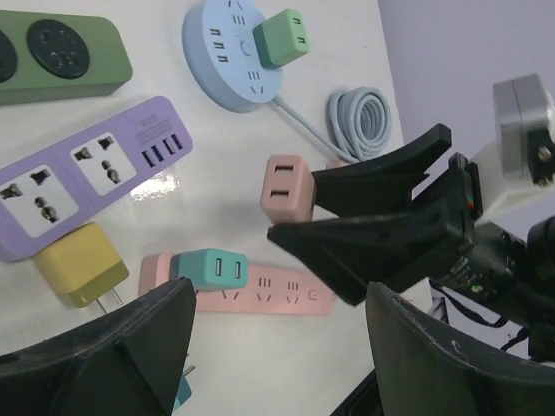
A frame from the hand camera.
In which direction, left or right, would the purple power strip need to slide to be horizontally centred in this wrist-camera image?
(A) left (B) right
B
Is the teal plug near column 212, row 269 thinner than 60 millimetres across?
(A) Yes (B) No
A
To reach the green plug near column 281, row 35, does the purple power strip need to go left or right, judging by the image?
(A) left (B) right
B
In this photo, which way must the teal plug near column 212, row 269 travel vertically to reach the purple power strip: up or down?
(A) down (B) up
B
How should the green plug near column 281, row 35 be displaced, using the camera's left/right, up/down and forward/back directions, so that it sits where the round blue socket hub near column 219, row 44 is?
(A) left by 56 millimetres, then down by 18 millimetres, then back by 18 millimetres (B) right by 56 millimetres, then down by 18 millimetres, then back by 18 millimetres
A
